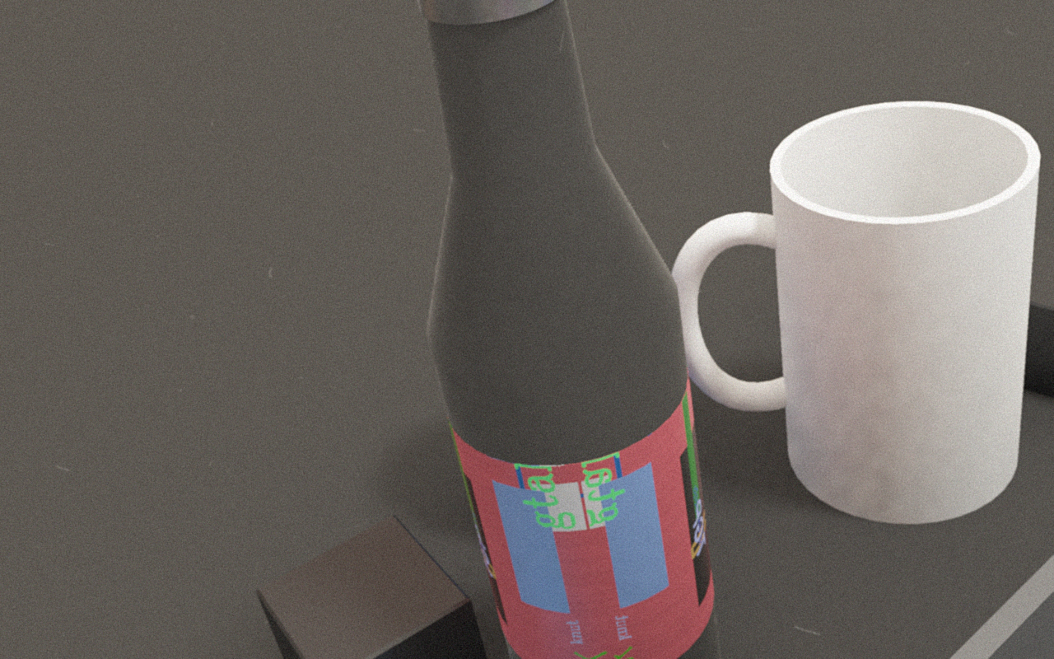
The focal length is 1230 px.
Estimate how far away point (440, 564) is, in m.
0.42
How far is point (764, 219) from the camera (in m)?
0.38
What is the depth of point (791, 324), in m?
0.39
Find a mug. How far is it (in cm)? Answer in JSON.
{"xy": [891, 306], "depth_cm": 35.5}
